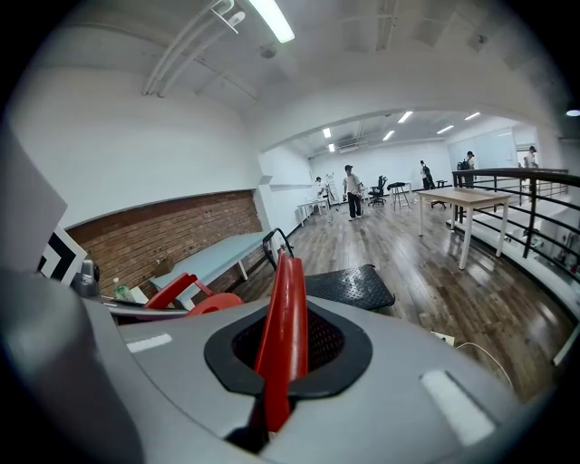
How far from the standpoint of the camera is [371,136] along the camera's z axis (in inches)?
204.63

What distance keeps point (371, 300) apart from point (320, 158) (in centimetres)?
695.6

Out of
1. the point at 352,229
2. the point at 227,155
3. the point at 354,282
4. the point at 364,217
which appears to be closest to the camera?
the point at 354,282

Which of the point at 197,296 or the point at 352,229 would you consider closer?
the point at 197,296

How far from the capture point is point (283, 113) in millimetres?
1994

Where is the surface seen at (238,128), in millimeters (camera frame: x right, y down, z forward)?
(-1024, -1922, 2124)

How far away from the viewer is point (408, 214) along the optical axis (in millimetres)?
2972

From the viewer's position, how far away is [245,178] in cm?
219.8

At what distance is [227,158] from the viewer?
1846 millimetres

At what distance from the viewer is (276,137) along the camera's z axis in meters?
2.170

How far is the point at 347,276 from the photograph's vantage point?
1.278 m

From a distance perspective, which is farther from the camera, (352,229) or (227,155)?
(352,229)

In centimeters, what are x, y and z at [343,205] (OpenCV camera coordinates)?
(257.3, -126.6, 672.0)

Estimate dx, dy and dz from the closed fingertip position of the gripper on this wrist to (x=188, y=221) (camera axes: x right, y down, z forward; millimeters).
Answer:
(-1208, -149, 1258)

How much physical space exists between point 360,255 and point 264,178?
84.82 inches

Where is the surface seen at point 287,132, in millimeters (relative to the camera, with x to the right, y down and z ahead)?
(-93, -1697, 2085)

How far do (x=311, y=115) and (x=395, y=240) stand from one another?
2527 millimetres

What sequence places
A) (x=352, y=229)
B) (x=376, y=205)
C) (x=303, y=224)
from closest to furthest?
(x=352, y=229), (x=303, y=224), (x=376, y=205)

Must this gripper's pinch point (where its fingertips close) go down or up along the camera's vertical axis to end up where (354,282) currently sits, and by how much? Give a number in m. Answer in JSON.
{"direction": "down", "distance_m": 0.440}

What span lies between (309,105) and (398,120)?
4989 mm

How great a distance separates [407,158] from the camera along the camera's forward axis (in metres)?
4.820

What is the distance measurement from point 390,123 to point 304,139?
12.575 ft

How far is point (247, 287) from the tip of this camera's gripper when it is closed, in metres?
1.978

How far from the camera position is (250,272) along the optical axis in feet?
7.207

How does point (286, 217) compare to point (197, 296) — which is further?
point (286, 217)

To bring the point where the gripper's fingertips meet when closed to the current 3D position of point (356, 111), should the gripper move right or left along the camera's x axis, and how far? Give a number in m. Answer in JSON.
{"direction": "right", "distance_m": 0.998}

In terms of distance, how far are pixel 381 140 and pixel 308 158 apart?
146.00 inches
